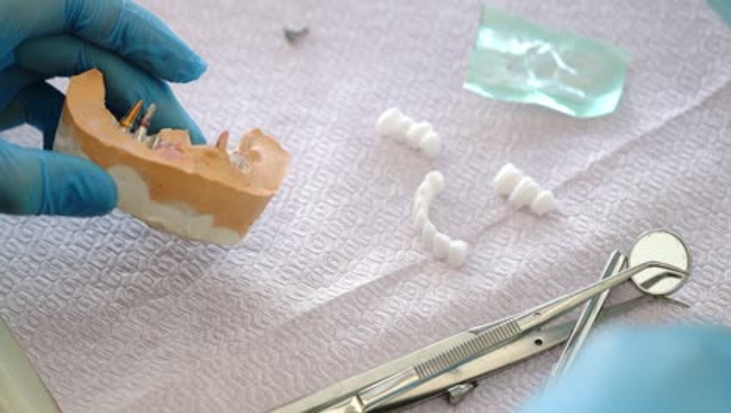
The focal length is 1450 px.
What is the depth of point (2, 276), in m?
0.424
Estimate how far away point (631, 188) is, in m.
0.447
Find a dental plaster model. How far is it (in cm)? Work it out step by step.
Pixel: (174, 168)
Edge pixels: (61, 121), (264, 205)
Size in pixels = √((264 − 61)² + (205 − 121)²) = 220 px
Actual size ≈ 6.0 cm
Distance from the camera = focal length × actual size / size in pixels = 1450 × 6.0 / 220 = 39.5 cm
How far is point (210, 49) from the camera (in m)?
0.484
